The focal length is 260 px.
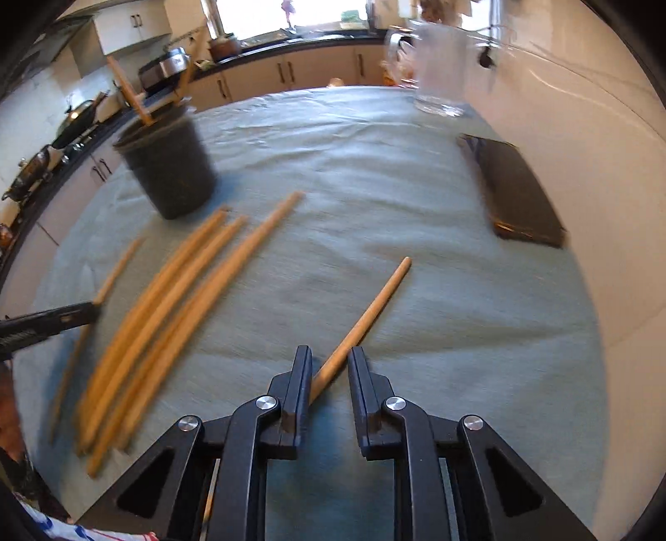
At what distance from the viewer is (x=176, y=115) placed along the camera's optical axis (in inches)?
5.63

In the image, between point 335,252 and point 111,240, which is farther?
point 111,240

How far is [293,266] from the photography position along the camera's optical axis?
0.533ft

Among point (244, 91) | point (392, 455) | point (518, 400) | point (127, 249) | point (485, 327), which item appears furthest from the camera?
point (244, 91)

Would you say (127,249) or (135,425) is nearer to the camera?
(135,425)

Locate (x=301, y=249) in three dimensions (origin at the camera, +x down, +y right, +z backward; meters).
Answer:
(-0.026, -0.018, -0.169)

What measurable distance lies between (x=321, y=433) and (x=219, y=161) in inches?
11.63

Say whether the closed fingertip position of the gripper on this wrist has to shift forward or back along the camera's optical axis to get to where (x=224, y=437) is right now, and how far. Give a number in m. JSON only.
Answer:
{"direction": "back", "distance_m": 0.065}

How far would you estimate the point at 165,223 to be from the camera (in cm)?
21.2

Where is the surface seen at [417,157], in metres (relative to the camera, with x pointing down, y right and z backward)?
(-0.128, 0.087, -0.217)

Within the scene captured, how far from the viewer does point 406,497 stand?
0.04m

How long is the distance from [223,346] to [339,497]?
10.3 cm

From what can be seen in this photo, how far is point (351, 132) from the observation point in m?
0.26

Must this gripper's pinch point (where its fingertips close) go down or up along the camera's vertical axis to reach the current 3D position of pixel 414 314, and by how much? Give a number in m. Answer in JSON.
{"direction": "up", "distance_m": 0.021}

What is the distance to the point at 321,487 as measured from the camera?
93 mm

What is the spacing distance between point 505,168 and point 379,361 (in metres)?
0.23

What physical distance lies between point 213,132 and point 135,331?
0.34m

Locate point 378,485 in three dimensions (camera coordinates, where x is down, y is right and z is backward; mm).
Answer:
(91, 23, -90)

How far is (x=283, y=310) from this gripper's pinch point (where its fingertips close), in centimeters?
4.0

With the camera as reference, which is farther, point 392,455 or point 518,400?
point 518,400

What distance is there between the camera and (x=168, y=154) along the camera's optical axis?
16.0 centimetres

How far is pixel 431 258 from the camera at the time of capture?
15.4cm

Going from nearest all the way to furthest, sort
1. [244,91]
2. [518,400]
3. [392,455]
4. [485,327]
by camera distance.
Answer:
[392,455]
[518,400]
[485,327]
[244,91]

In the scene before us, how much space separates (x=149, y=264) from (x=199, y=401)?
0.448 ft

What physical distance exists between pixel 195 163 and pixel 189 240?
0.07 meters

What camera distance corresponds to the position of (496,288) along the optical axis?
0.448 ft

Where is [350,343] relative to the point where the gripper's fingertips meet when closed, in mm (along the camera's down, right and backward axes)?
(-8, 10, 1)
